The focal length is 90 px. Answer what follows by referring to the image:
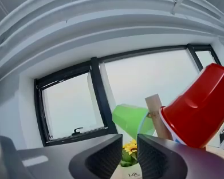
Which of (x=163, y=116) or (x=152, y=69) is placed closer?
(x=163, y=116)

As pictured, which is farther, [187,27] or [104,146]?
[187,27]

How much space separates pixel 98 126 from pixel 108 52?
927 millimetres

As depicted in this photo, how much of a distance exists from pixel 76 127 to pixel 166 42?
5.614 feet

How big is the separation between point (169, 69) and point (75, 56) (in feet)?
4.276

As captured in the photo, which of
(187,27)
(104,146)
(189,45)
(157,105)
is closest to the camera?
(104,146)

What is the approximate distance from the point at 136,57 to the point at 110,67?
15.92 inches

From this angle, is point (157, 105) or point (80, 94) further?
point (80, 94)

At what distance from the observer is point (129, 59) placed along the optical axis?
117.1cm

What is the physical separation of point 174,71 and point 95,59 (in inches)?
45.34

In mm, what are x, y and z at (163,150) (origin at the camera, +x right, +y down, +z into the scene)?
(41, 52, 54)

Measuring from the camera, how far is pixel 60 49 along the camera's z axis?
86.3 centimetres

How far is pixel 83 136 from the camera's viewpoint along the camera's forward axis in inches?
36.42

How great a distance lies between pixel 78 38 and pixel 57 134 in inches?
47.27

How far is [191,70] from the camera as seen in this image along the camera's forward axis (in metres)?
1.070

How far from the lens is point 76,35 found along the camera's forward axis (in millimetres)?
903

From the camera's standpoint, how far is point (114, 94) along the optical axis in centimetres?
108.1

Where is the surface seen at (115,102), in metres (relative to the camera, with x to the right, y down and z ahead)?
(0.040, 0.154, 1.053)

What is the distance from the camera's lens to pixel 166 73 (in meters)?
1.090

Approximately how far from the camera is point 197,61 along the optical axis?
102.1cm

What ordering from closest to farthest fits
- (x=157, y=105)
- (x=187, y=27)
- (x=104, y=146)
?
(x=104, y=146) → (x=157, y=105) → (x=187, y=27)

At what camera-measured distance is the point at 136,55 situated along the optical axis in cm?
115.8

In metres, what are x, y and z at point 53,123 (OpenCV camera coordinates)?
(-0.796, 0.445, 1.043)
